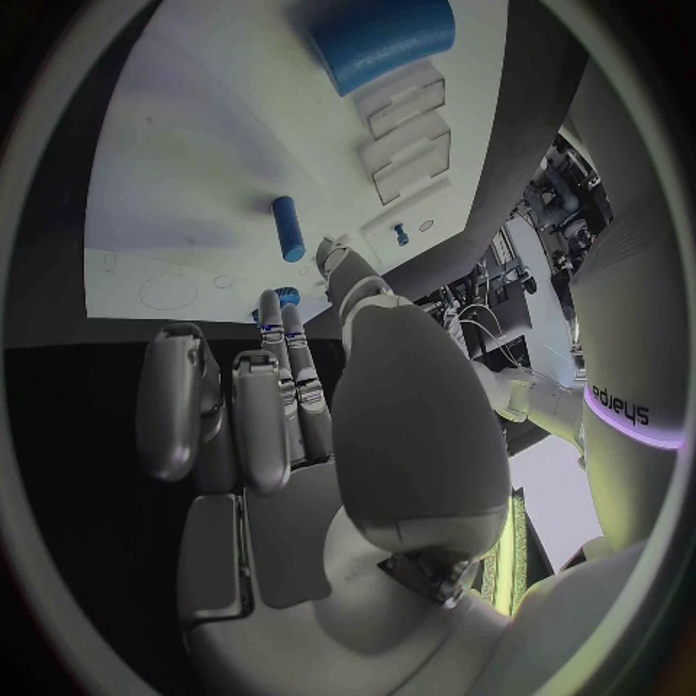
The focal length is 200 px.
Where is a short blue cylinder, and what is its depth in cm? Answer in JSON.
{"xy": [283, 209], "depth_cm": 12.0}
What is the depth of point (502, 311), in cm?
118.9
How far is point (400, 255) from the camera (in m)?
0.299
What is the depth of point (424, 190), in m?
0.173
